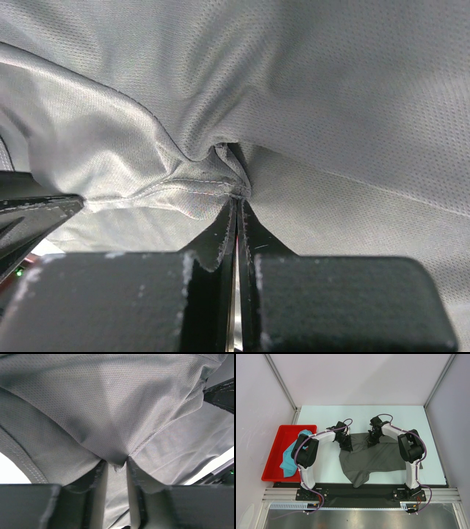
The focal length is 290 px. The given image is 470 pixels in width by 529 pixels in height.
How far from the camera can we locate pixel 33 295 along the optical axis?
32mm

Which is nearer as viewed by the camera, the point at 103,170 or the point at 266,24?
the point at 266,24

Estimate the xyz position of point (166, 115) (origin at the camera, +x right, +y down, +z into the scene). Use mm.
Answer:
(-37, -31, 149)

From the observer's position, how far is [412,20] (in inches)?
3.44

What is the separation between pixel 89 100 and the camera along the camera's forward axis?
16.5 cm

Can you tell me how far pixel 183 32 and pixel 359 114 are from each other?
0.267 ft

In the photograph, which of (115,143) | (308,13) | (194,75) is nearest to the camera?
(308,13)

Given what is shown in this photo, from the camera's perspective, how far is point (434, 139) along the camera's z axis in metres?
0.104

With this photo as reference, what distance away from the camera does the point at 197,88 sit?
0.133m

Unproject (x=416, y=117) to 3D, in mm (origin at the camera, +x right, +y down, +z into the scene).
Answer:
(68, -21, 104)

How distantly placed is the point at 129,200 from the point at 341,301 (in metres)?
0.186

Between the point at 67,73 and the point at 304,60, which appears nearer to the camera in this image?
the point at 304,60

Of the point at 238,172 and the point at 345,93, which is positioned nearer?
the point at 345,93

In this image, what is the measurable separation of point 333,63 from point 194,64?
0.199 ft

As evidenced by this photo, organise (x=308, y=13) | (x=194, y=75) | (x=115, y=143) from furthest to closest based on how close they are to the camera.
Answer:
(x=115, y=143) → (x=194, y=75) → (x=308, y=13)

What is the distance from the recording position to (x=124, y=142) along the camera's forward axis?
0.173 metres

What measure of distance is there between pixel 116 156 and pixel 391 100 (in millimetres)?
153

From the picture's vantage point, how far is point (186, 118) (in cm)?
14.3

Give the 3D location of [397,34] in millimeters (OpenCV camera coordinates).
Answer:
(54, -46, 92)

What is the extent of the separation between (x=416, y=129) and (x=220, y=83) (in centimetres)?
8.3

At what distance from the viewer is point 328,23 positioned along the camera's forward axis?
99mm

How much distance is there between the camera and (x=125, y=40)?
0.137 meters

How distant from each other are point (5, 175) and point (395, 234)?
0.244 metres
